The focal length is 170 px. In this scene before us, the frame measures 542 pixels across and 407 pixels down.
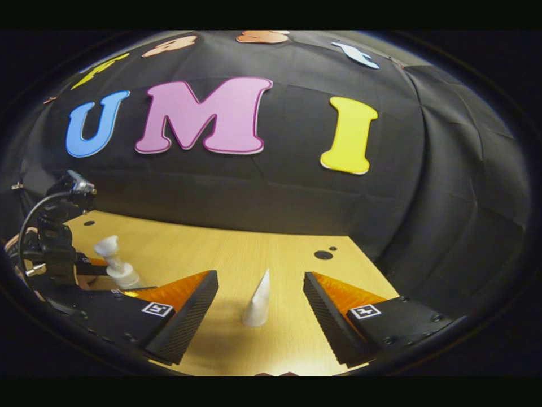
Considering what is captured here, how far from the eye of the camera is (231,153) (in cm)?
46.0

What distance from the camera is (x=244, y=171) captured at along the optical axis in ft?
1.610

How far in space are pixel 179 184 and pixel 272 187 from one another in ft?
0.980

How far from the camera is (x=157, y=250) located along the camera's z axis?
0.377m

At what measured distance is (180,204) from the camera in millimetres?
524

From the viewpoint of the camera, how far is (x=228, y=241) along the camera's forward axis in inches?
19.95

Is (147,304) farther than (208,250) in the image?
No

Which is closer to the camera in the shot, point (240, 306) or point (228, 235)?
point (240, 306)

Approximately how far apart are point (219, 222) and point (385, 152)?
66.6cm

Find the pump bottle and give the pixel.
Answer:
(116, 265)

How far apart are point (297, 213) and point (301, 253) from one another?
153 millimetres

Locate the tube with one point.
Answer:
(257, 299)

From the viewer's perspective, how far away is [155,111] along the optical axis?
0.353 metres

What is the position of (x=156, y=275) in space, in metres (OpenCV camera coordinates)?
(-0.261, 0.181, 0.286)

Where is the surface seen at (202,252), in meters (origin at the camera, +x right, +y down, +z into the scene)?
(-0.185, 0.149, 0.418)

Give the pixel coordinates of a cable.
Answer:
(30, 215)

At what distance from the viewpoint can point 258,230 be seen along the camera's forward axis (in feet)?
1.935

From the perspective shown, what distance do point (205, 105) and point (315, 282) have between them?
1.721ft

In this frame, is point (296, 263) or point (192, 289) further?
point (296, 263)

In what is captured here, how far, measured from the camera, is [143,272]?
0.285 meters
